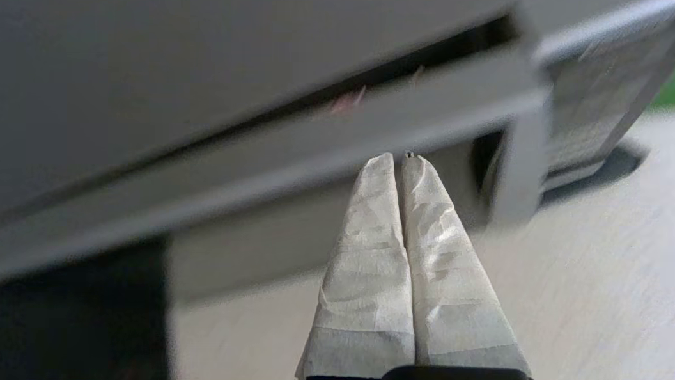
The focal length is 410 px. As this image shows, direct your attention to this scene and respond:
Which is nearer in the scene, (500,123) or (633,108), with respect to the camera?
(500,123)

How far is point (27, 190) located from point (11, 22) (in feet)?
0.530

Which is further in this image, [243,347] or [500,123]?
[243,347]

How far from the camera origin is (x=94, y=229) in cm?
23.5

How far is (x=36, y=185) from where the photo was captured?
26.1 centimetres

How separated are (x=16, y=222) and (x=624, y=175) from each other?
52.1 cm

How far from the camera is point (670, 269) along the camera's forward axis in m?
0.376

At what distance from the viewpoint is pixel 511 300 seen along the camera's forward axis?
1.355 feet

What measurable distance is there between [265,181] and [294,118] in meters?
0.036

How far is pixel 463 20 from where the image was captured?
0.192 m

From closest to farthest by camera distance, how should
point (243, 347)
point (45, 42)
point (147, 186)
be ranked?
point (147, 186) → point (45, 42) → point (243, 347)

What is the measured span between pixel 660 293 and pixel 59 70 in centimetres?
53.9

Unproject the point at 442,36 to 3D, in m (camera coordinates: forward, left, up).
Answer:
(0.194, -0.050, 0.073)

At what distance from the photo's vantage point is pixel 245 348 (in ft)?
1.614

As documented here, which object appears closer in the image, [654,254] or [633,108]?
[633,108]

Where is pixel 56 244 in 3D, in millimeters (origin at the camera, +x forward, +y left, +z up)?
(243, 164, -32)

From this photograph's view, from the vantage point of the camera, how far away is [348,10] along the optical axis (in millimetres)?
217

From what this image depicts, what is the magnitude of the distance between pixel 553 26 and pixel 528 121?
43mm

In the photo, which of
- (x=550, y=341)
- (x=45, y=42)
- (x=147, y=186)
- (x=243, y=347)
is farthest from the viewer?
(x=243, y=347)

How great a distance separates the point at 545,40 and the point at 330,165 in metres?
0.112

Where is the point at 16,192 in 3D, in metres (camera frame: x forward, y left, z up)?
(0.266, 0.203, -0.002)

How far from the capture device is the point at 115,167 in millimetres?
242

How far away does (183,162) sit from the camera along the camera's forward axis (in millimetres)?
226
